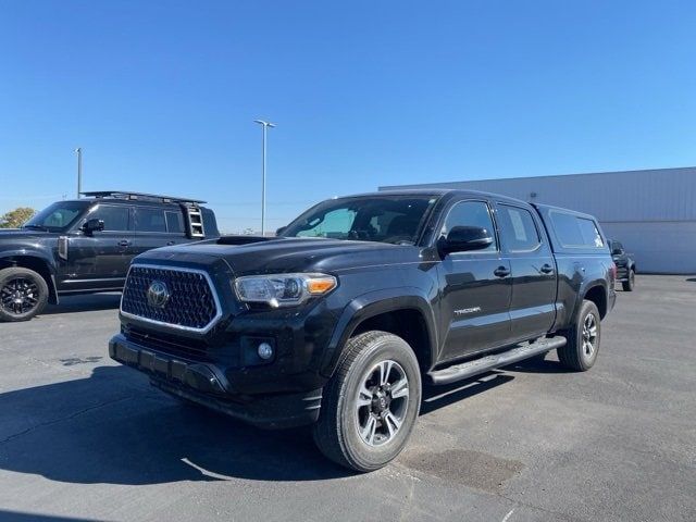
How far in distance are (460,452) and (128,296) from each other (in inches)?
107

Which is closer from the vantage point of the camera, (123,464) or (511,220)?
(123,464)

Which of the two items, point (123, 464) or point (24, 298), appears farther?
point (24, 298)

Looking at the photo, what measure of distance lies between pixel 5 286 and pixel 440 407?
766cm

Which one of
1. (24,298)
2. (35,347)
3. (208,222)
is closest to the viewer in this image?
(35,347)

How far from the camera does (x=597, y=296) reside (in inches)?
296

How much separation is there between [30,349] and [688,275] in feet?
113

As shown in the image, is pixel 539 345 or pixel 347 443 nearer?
pixel 347 443

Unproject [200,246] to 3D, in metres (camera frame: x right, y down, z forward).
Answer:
(-1.08, -0.11, 4.27)

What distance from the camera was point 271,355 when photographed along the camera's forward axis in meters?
3.43

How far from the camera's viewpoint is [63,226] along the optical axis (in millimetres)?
10281

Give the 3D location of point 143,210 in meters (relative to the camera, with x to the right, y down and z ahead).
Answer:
(-4.00, -0.99, 11.36)

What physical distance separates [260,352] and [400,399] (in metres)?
1.19

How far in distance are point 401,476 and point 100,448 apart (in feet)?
7.01

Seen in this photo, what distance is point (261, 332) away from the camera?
3441 mm

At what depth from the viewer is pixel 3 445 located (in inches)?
164

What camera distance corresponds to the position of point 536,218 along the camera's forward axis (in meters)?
6.35

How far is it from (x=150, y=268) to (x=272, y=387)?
1379 millimetres

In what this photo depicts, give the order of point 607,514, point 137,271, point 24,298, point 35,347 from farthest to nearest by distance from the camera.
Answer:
1. point 24,298
2. point 35,347
3. point 137,271
4. point 607,514

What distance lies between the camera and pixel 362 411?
391 centimetres

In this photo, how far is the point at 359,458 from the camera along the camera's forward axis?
3.71 metres

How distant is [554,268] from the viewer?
6.18 meters

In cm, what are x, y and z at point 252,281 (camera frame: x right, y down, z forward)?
(-58, 12, 356)
